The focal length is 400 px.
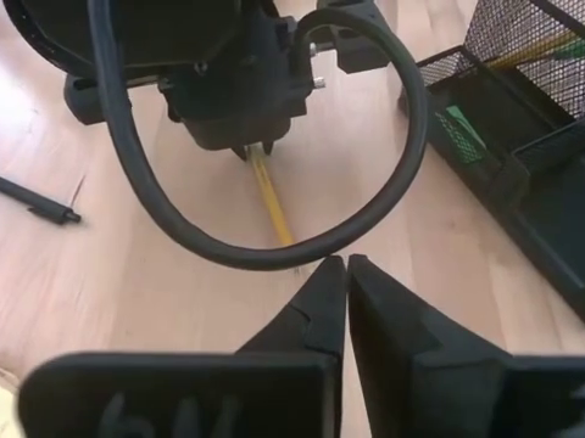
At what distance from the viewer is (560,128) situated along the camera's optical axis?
0.890 feet

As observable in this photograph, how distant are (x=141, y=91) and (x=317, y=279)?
0.32 m

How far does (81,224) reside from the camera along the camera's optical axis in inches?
11.23

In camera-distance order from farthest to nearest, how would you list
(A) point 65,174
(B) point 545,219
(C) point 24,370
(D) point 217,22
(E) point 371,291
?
(A) point 65,174 → (B) point 545,219 → (C) point 24,370 → (D) point 217,22 → (E) point 371,291

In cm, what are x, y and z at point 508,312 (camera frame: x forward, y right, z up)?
(23.5, 13.1, -5.6)

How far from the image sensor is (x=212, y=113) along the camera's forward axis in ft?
0.62

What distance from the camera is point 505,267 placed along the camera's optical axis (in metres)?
0.25

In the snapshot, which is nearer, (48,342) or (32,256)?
(48,342)

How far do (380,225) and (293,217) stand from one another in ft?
0.20

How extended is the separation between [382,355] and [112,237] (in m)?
0.25

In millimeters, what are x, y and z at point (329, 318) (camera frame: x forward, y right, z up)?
(71, 7, -18)

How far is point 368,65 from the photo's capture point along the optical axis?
0.754ft

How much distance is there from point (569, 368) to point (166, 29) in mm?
132

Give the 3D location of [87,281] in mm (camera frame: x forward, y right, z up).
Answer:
(264, -134, -41)

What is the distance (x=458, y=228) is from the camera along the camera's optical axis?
26.5 cm

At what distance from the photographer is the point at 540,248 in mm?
247

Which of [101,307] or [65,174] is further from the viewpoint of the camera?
[65,174]

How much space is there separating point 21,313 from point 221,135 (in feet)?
0.59

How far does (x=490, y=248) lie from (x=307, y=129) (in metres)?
0.16

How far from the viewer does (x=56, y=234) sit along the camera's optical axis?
0.928 feet

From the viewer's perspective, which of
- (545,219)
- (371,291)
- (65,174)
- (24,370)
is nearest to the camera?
(371,291)

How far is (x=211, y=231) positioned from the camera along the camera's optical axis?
276mm

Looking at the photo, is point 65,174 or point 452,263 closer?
point 452,263
